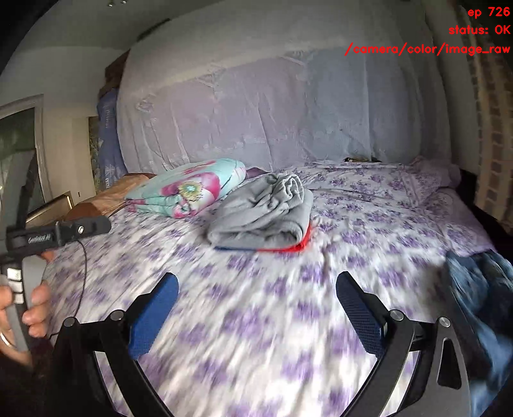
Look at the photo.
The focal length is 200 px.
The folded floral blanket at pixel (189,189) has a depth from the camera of 62.9 centimeters.
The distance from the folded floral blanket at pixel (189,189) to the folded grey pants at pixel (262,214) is 33.4 centimeters.
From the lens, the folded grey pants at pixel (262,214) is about 41.3 centimeters away.
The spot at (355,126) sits 65.2 centimeters from the camera.
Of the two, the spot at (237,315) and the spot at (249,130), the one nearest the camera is the spot at (237,315).
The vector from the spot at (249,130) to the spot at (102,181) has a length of 139.8 centimeters.
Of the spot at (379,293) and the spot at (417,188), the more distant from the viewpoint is the spot at (417,188).
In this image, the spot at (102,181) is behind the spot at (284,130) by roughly 52.3 centimeters.
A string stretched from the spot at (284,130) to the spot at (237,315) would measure 76.3 centimeters.
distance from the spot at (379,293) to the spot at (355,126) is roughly 64.5 centimeters
